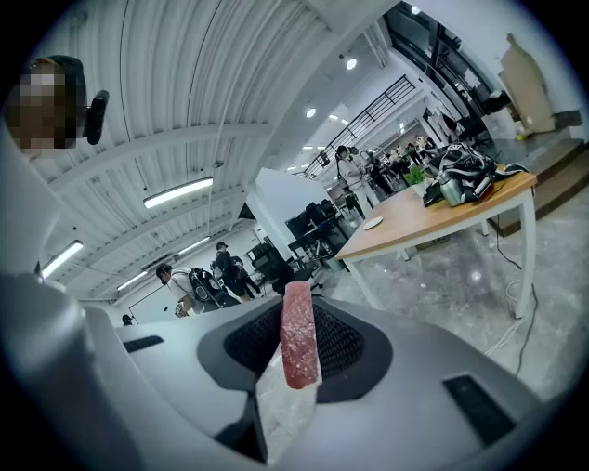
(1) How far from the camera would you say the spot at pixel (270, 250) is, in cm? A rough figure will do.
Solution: 239 centimeters
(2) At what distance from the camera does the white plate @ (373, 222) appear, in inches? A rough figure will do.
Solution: 37 inches
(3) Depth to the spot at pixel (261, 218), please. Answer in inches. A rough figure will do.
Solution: 157 inches
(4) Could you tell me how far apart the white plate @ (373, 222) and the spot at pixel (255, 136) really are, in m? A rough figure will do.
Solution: 2.63 meters
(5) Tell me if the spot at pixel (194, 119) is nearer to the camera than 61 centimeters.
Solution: no
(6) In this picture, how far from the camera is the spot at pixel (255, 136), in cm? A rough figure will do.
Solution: 231 centimeters
